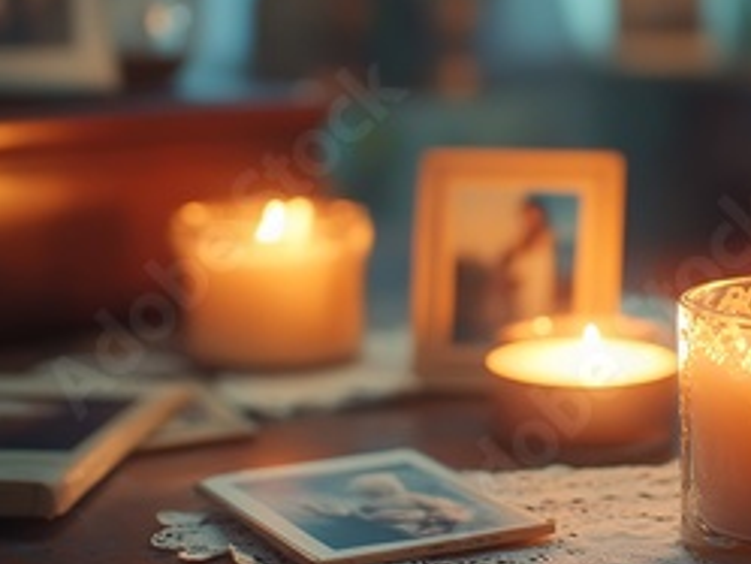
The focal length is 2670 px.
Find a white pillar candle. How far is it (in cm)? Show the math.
Pixel: (272, 282)
Edges: (191, 285), (363, 278)
Apparent size = √((363 − 191)² + (285 − 278)²) = 172 px
Actual size ≈ 6.7 cm
Distance = focal length × actual size ÷ apparent size = 2670 × 6.7 ÷ 172 = 104.0 cm
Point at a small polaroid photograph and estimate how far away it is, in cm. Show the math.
Pixel: (369, 511)
Edges: (200, 487), (553, 526)
Apparent size = √((553 − 200)² + (526 − 487)²) = 355 px
Actual size ≈ 11.1 cm
Distance = focal length × actual size ÷ apparent size = 2670 × 11.1 ÷ 355 = 83.5 cm
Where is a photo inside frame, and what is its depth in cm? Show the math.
Pixel: (511, 257)
Edges: (472, 342), (541, 191)
Apparent size = √((541 − 472)² + (342 − 191)²) = 166 px
Actual size ≈ 6.4 cm
Distance = focal length × actual size ÷ apparent size = 2670 × 6.4 ÷ 166 = 102.9 cm
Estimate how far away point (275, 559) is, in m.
0.80
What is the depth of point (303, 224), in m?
1.06
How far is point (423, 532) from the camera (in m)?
0.82
